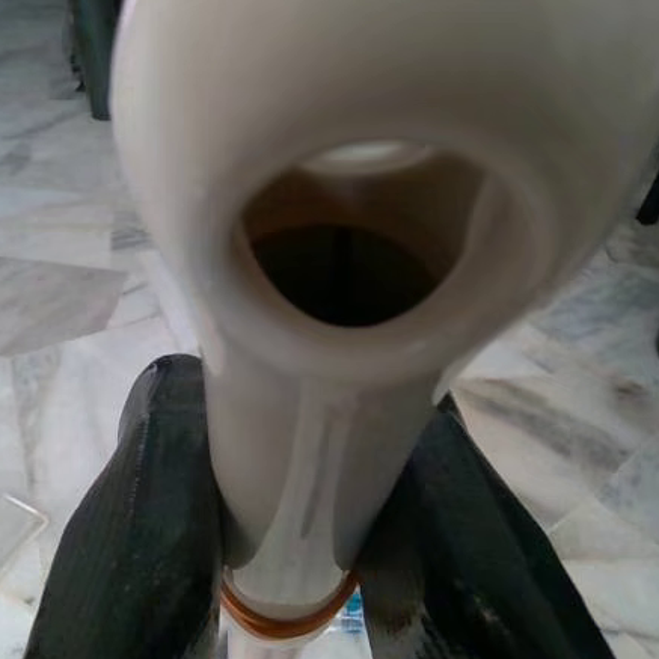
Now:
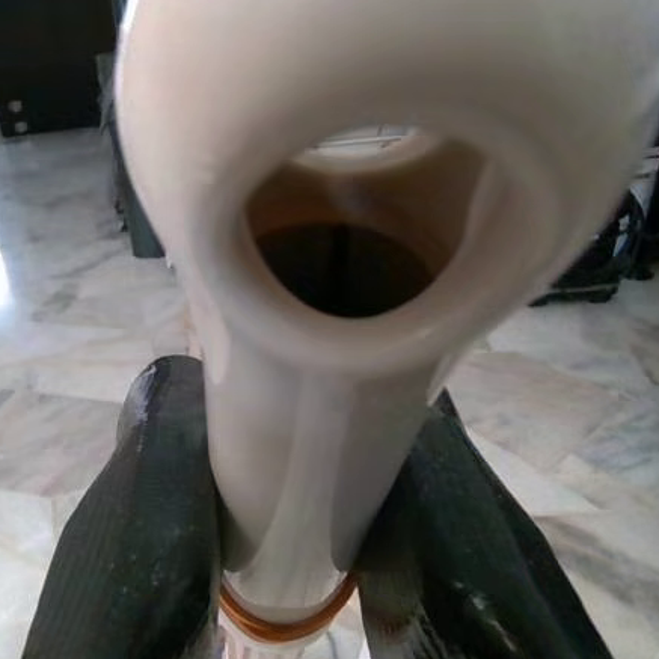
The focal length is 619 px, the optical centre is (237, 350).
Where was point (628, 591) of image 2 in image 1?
[567, 446]
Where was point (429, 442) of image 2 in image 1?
on the gripper
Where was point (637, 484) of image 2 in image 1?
[585, 352]
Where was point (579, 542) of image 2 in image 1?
[528, 403]
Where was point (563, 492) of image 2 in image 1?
[516, 358]
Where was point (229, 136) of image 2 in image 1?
moved
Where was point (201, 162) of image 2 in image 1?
moved
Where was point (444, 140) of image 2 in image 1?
on the gripper
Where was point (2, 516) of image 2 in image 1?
out of view
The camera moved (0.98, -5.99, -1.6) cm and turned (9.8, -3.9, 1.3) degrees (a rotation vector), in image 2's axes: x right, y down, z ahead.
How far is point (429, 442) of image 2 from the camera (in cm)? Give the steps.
Same point in image 1: it moves with the camera, so can't triangulate
Depth ≈ 6.9 cm
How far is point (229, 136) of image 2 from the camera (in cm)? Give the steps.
Same point in image 1: it moved, so can't triangulate
Depth ≈ 5.3 cm
